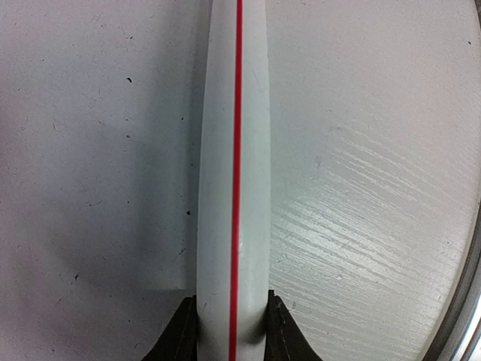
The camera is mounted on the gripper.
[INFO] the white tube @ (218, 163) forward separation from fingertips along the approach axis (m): 0.02
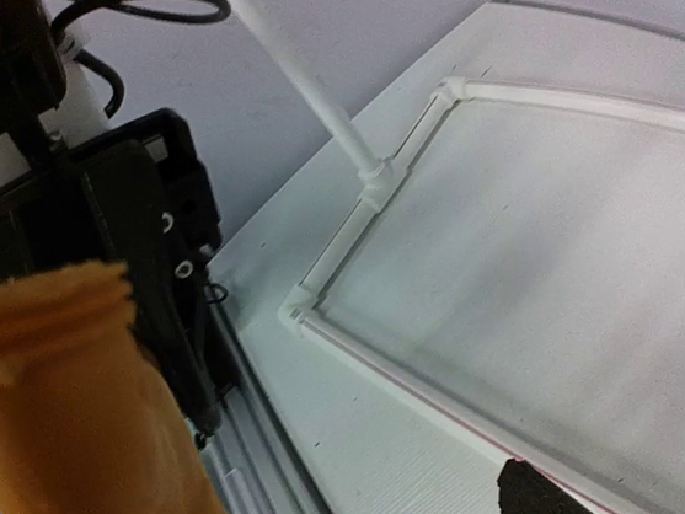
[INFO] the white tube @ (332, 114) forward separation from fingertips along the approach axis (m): 0.39
